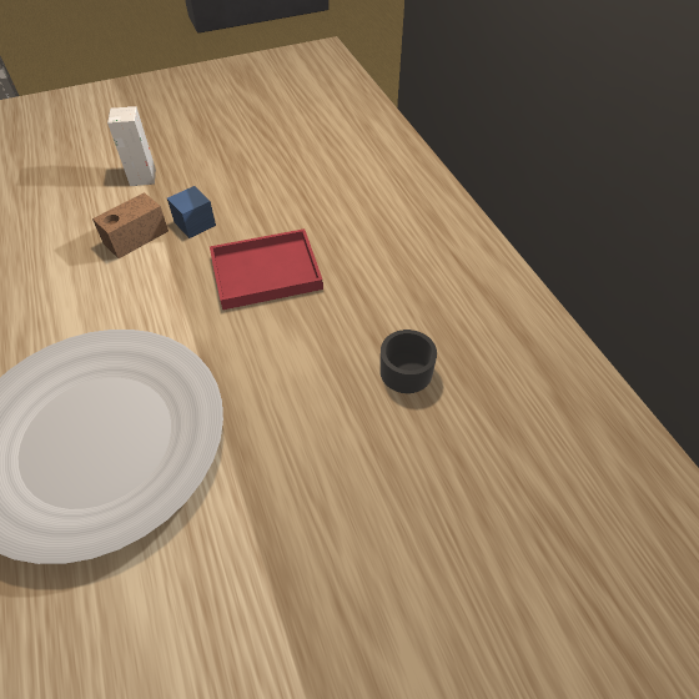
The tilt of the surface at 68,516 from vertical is 71°.
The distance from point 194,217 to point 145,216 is 2 inches.
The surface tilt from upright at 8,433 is 71°.
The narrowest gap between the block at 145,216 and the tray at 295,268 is 3 inches.
